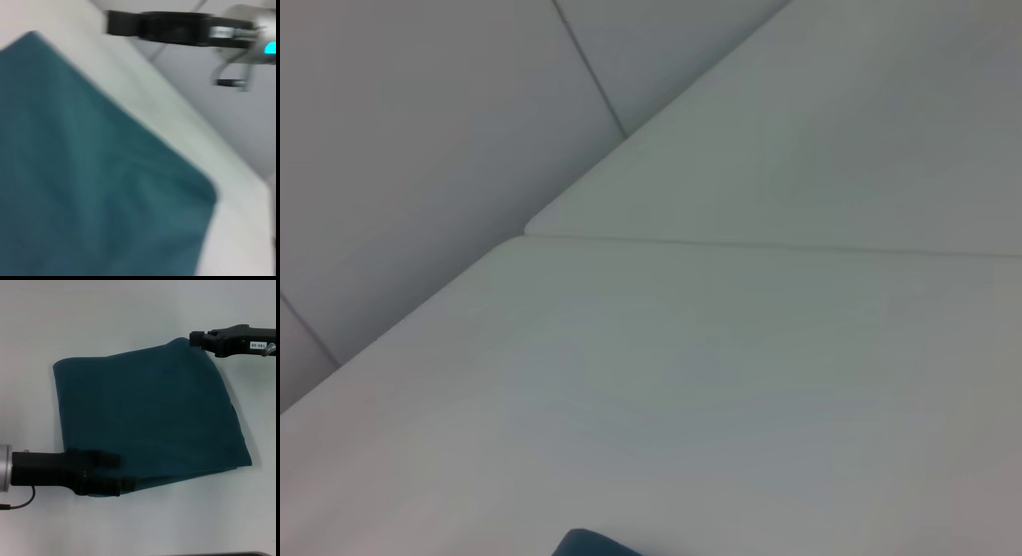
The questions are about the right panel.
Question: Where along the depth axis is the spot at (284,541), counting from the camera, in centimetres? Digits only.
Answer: 56.7

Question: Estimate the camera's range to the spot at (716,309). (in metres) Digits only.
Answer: 0.531

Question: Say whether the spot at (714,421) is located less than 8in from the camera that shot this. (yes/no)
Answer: no

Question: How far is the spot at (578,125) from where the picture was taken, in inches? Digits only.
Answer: 37.4

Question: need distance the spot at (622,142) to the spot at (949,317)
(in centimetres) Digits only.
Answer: 62.2

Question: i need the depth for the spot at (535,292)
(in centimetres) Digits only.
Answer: 70.6

